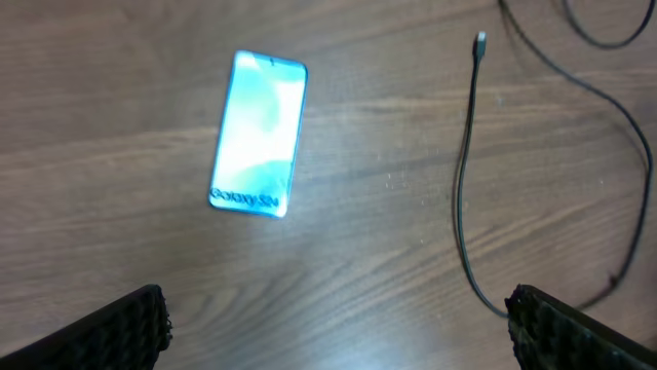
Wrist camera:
Estimate the actual length of the phone located at column 265, row 97. Use meters.
0.156 m

